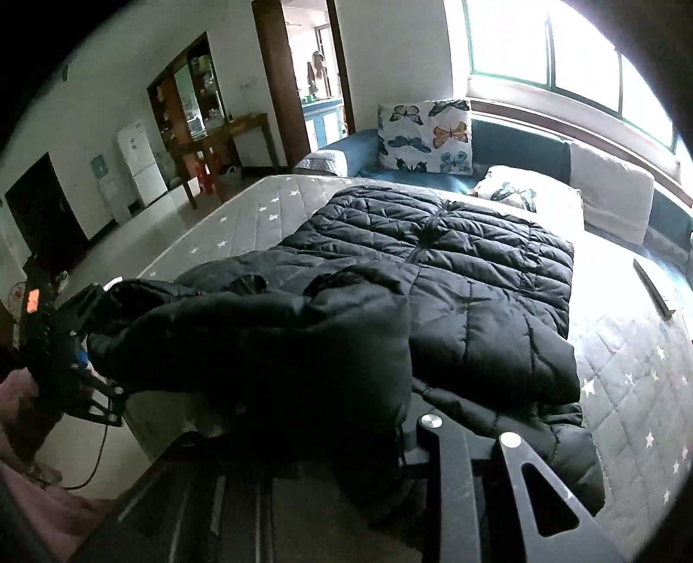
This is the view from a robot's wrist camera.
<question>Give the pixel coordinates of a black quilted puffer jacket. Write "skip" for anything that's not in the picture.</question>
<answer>x=454, y=268</answer>
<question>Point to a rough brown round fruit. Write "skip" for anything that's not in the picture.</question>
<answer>skip</answer>
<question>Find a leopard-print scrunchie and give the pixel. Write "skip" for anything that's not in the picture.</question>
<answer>skip</answer>
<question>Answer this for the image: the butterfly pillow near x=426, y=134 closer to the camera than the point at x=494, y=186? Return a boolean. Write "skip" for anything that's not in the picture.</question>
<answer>false</answer>
